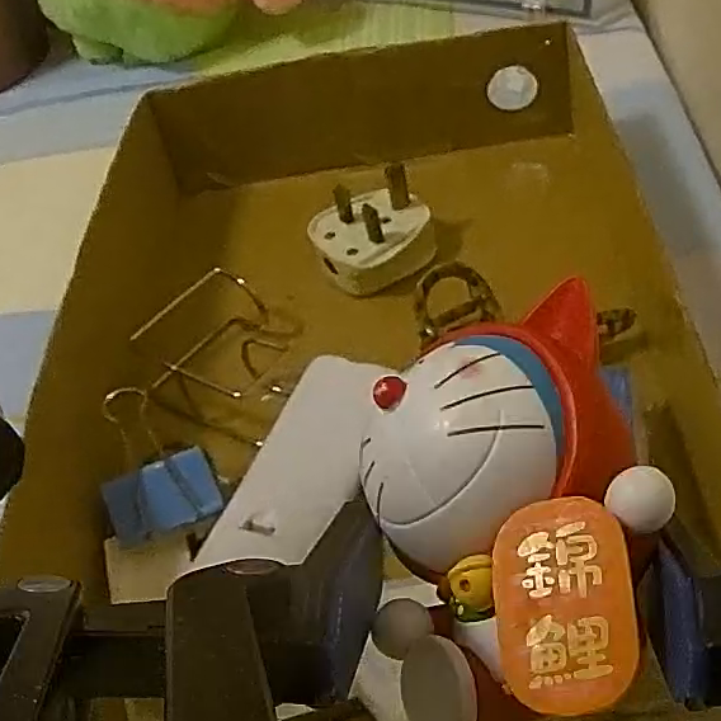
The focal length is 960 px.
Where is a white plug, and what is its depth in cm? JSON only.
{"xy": [372, 241], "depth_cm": 40.1}
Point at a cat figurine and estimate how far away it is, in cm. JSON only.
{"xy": [499, 419], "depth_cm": 12.6}
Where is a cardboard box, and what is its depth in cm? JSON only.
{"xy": [217, 179], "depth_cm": 47.1}
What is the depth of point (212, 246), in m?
0.439
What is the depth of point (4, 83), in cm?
61.4
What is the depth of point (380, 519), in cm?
13.0
